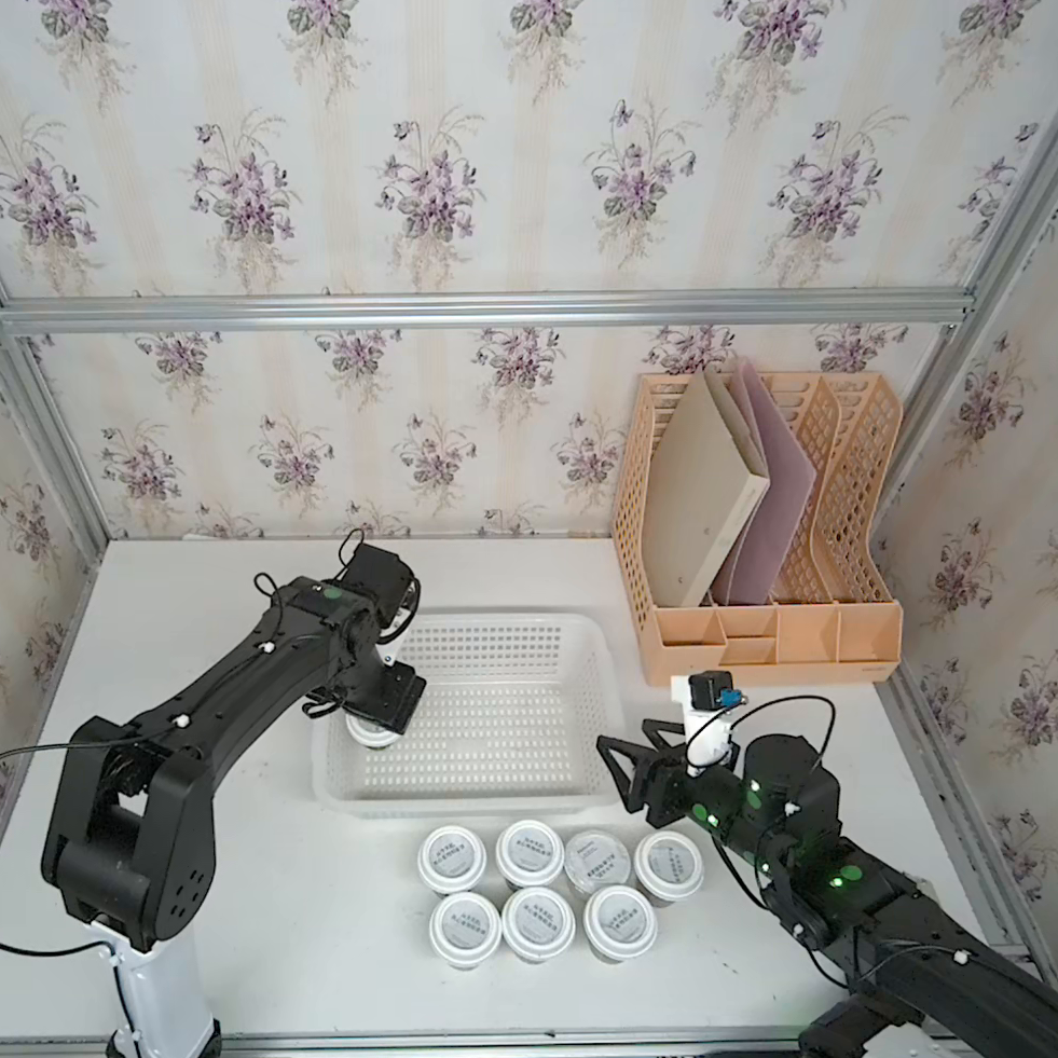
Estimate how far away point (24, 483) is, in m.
1.065
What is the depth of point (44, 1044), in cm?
80.8
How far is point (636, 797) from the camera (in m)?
0.722
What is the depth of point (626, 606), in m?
1.153
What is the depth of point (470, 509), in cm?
123.7
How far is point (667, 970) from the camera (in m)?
0.832
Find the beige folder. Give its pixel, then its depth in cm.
(704, 457), 99.4 cm
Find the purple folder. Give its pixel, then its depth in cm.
(750, 566), 105.4 cm
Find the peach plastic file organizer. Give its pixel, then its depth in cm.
(745, 506), 90.1 cm
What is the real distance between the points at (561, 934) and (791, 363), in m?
0.792
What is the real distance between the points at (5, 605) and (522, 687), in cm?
67.9
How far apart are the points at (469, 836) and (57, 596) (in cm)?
71.6
